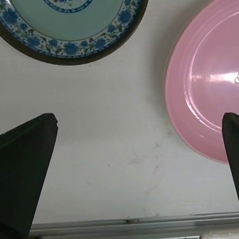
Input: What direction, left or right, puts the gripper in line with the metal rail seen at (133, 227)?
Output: left
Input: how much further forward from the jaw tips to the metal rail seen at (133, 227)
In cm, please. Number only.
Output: 0.8
